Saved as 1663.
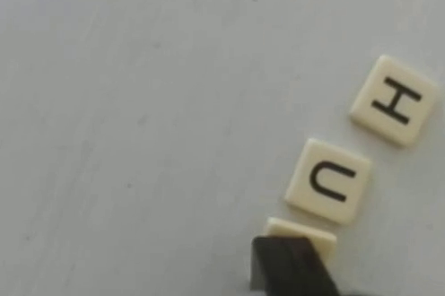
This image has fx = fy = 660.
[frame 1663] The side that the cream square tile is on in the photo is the right.
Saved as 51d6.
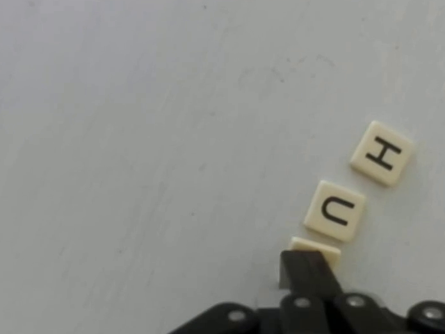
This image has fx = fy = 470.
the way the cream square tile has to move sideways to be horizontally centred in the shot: left.
